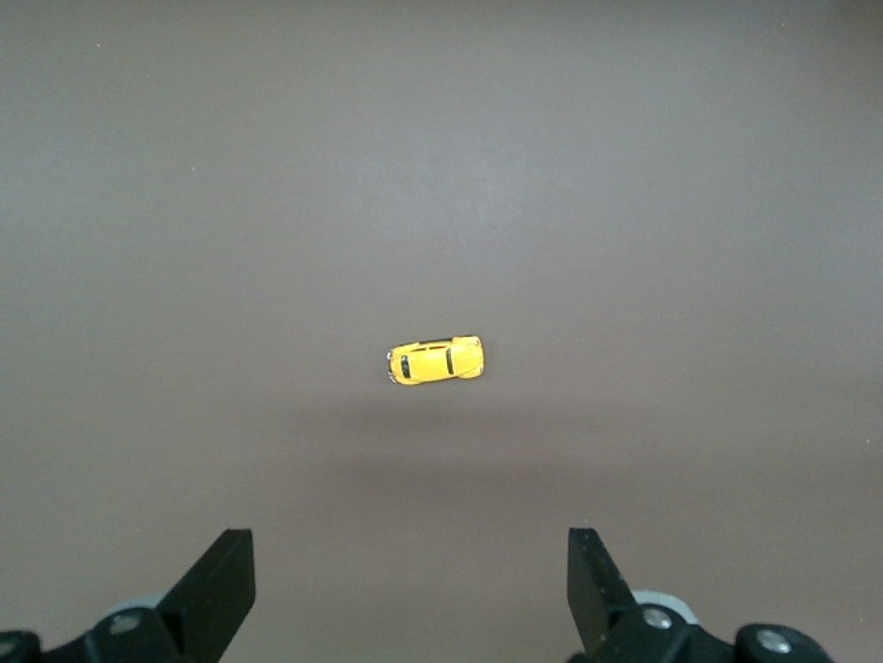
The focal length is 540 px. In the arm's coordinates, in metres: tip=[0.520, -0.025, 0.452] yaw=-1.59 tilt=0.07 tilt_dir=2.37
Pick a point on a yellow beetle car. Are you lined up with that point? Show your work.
Yellow beetle car: pixel (421, 362)
Going straight down, the gripper lands at: (455, 336)
Error right in the picture ≈ -0.038 m
Error up in the picture ≈ -0.024 m
Picture right, in the arm's axes = (cos(yaw), sin(yaw)) = (cos(-1.59), sin(-1.59)) = (-0.019, -1.000)
Picture up, in the arm's axes = (-sin(yaw), cos(yaw)) = (1.000, -0.019)
Move = error right × picture right + error up × picture up = -0.038 × (-0.019, -1.000) + (-0.024) × (1.000, -0.019) = (-0.023, 0.038) m
Goal = tip + move = (0.520, -0.025) + (-0.023, 0.038) = (0.497, 0.013) m
Length of the move = √((-0.023)² + 0.038²) = 0.044 m
Lined up (within 0.02 m)? 0.044 ≥ 0.02, so no
